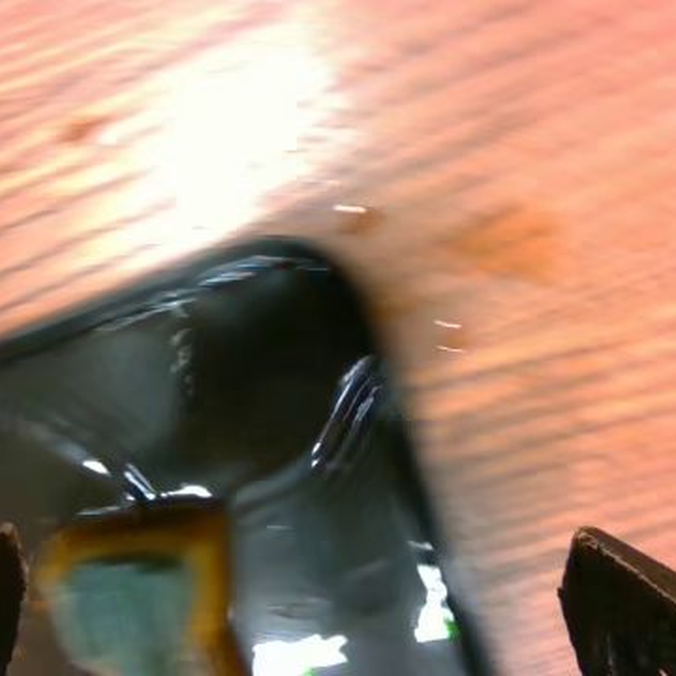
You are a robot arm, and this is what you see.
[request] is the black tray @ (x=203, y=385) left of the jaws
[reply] yes
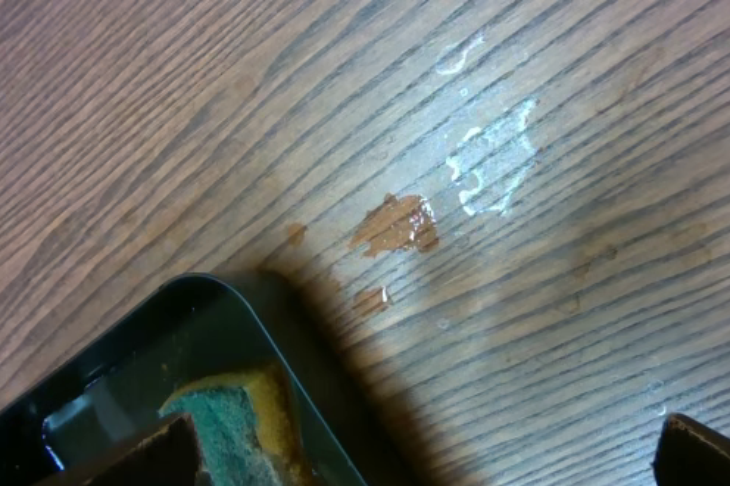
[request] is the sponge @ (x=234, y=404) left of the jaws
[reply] yes
